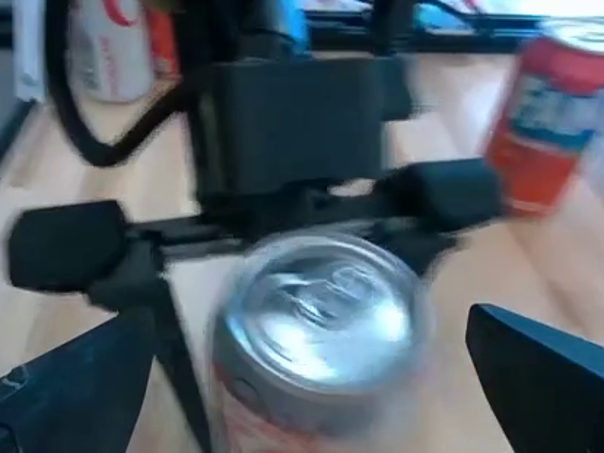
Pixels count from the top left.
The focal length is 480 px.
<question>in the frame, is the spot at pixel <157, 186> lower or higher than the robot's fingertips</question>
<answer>higher</answer>
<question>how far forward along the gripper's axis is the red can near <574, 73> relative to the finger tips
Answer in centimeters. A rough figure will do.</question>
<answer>19</answer>
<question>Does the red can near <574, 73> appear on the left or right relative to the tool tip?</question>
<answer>right</answer>
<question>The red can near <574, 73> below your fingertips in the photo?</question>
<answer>no</answer>
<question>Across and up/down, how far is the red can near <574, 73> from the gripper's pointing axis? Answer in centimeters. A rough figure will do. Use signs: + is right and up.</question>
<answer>[16, 6]</answer>
